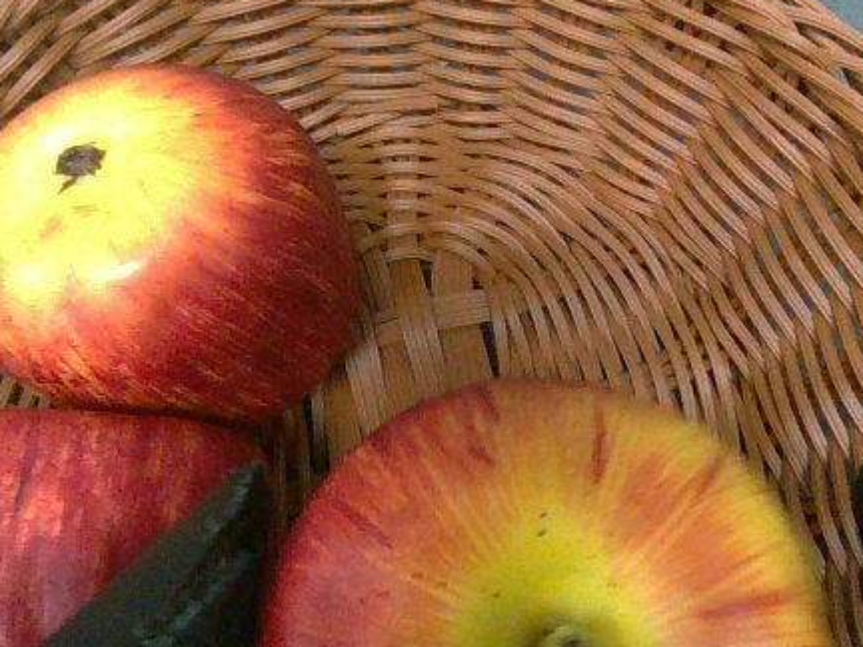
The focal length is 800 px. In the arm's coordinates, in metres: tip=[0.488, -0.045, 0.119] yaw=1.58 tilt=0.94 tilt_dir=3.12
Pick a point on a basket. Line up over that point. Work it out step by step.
Basket: at (626, 166)
Going straight down, the gripper lands at: (546, 474)
Error right in the image ≈ 0.032 m
Error up in the image ≈ 0.093 m
Image right, in the arm's axes = (cos(yaw), sin(yaw)) = (cos(1.58), sin(1.58)) = (-0.009, 1.000)
Image up, in the arm's axes = (-sin(yaw), cos(yaw)) = (-1.000, -0.009)
Move = error right × image right + error up × image up = 0.032 × (-0.009, 1.000) + 0.093 × (-1.000, -0.009) = (-0.093, 0.031) m
New position = tip + move = (0.488, -0.045) + (-0.093, 0.031) = (0.395, -0.014) m
Length of the move = √((-0.093)² + 0.031²) = 0.098 m
Lined up to begin with (within 0.02 m)? 0.098 ≥ 0.02, so no
